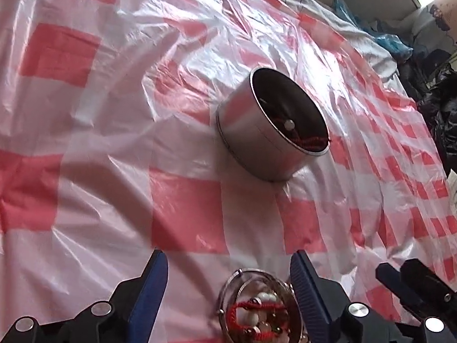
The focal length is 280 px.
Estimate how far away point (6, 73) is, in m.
0.125
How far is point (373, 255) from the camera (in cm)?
29.2
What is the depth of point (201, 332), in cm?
14.1
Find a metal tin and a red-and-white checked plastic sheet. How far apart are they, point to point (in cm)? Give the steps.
Metal tin: pixel (272, 126), depth ≈ 19.8 cm
Red-and-white checked plastic sheet: pixel (56, 60), depth ≈ 15.3 cm
Difference in the image plane ≈ 16.1 cm
Depth difference = 19.8 − 15.3 = 4.5 cm
Distance = √(difference in the image plane² + depth difference²) = √(16.1² + 4.5²) = 16.7 cm
